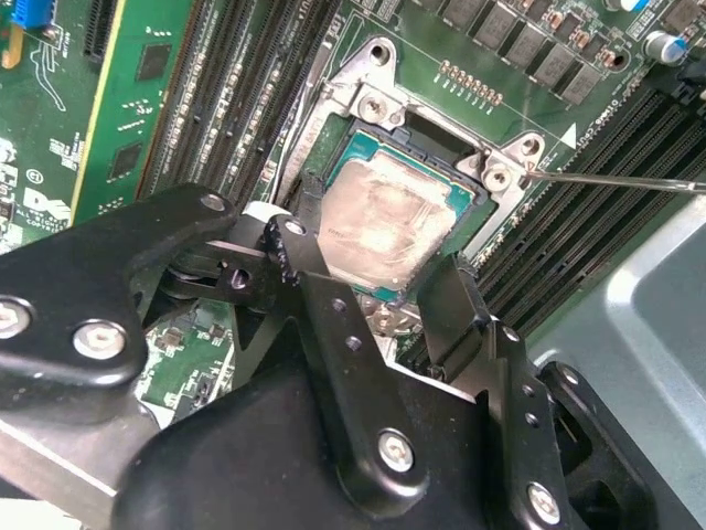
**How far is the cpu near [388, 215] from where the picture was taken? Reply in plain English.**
I'd estimate 14.5 centimeters.

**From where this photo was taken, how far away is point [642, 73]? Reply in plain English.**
Point [642, 73] sits about 12.7 centimeters away.

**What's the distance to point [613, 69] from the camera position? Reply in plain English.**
Looks like 12.6 centimeters.

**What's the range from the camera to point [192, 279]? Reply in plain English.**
9.9 centimeters.

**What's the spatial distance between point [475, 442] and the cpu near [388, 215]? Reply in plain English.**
Roughly 8.1 centimeters in a straight line.

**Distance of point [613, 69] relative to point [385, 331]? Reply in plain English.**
About 11.8 centimeters apart.

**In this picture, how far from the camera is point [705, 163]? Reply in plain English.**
That's 14.1 centimeters.

